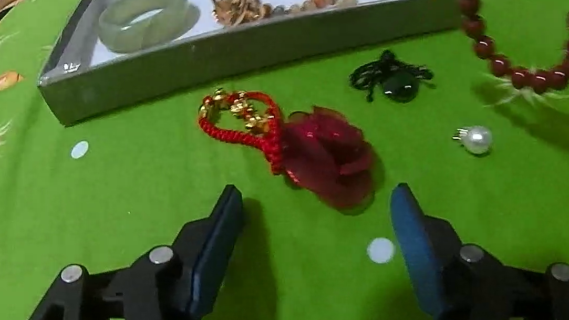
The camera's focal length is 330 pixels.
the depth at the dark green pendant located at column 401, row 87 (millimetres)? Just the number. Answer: 172
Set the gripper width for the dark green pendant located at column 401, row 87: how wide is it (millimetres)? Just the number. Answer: 17
